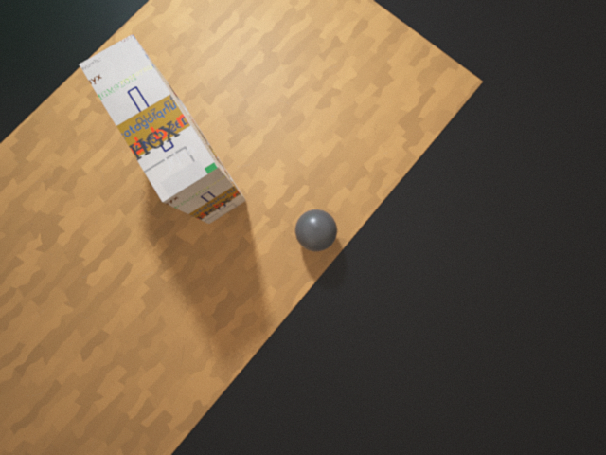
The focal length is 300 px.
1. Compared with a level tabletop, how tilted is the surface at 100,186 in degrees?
0 degrees
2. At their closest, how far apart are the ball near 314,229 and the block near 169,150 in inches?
2.5 inches
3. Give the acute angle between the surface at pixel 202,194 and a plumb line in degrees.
0 degrees
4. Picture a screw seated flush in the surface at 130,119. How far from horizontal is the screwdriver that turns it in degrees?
90 degrees
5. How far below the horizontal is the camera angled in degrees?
82 degrees
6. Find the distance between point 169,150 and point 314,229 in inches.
5.5 inches
